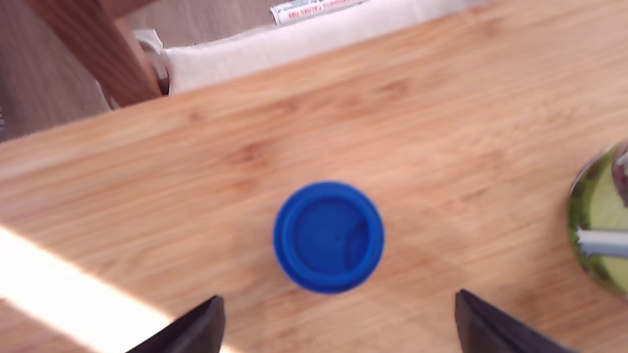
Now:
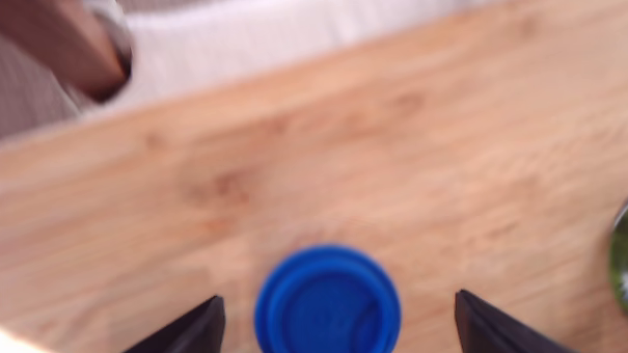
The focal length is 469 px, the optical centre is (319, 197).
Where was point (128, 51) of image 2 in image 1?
[165, 76]
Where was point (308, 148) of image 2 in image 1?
[315, 126]
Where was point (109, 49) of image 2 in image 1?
[152, 74]
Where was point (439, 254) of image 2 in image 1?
[423, 213]
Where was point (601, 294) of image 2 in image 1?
[562, 252]
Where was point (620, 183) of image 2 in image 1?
[573, 158]
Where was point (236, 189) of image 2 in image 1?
[258, 157]
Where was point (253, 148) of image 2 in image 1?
[272, 125]
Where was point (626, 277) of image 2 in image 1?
[579, 232]
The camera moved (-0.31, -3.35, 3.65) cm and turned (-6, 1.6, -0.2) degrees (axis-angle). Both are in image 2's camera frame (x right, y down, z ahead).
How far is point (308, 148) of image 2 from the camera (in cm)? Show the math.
Match in image 1: (315, 126)
Lens distortion: small
With the camera's turn undone = (315, 126) rotated by (6, -1.6, 0.2) degrees = (302, 75)
Shift in y = 75 - 148 = -73 px
Pixels from centre = 75 - 197 = -122 px
Depth = (focal length * move down - pixels from centre * move ahead) / shift = (469 * (-3.35) - (-122) * 3.65) / (-73) = (-1571.15 - (-445.3)) / (-73) = -1125.85 / (-73) = 15.4 cm
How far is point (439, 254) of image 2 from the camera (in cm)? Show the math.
Match in image 1: (423, 213)
Lens distortion: small
With the camera's turn undone = (423, 213) rotated by (6, -1.6, 0.2) degrees = (410, 164)
Shift in y = 164 - 254 = -90 px
Pixels from centre = 164 - 197 = -33 px
Depth = (focal length * move down - pixels from centre * move ahead) / shift = (469 * (-3.35) - (-33) * 3.65) / (-90) = (-1571.15 - (-120.45)) / (-90) = -1450.7 / (-90) = 16.1 cm
